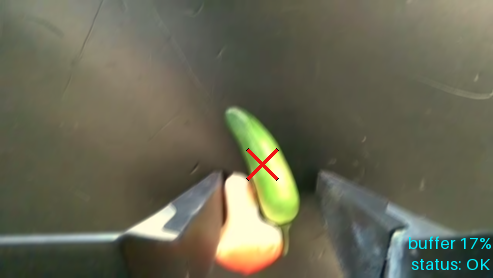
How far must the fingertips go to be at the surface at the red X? approximately 1 cm
